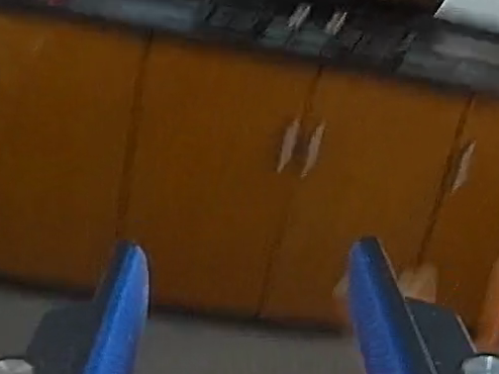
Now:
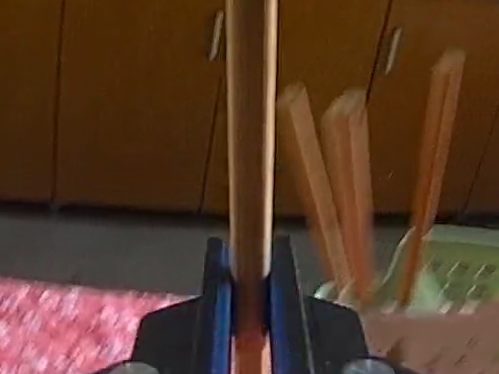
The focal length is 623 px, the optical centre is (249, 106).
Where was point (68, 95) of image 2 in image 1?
[135, 191]
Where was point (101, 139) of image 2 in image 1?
[165, 238]
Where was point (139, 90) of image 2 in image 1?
[207, 192]
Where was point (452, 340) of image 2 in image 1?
out of view
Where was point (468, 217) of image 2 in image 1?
out of view
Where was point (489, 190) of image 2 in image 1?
out of view
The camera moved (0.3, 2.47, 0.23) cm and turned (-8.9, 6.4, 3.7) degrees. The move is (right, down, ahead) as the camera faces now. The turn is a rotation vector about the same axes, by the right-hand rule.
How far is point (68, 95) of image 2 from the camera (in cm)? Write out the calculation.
Same point in image 1: (135, 191)
Lens distortion: too large to triangulate
Depth ≈ 139.8 cm
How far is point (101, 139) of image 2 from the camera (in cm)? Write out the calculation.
Same point in image 1: (165, 238)
Lens distortion: small
With the camera's turn undone = (165, 238) rotated by (8.9, -6.4, -3.7) degrees = (101, 148)
Shift in y = 148 − 139 = 9 px, too small to triangulate
Depth ≈ 146.4 cm
